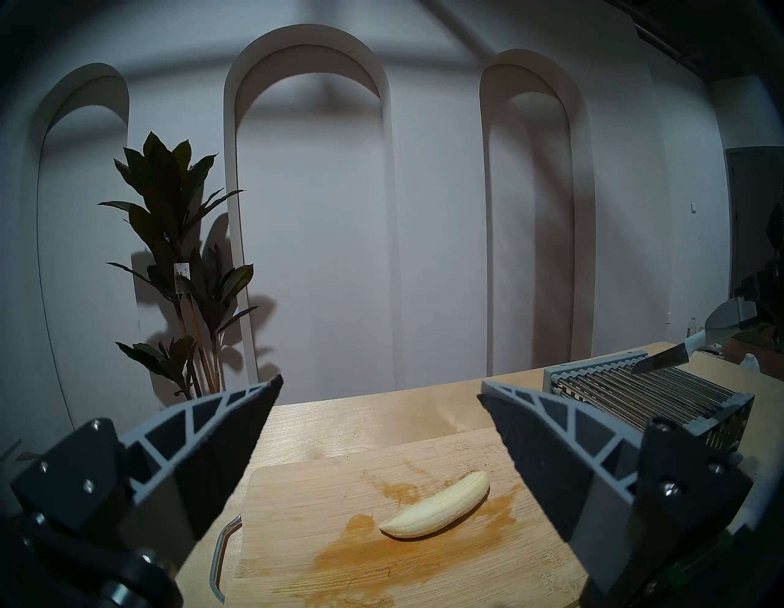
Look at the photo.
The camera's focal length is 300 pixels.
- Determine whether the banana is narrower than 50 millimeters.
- Yes.
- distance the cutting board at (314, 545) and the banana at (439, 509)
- 121 millimeters.
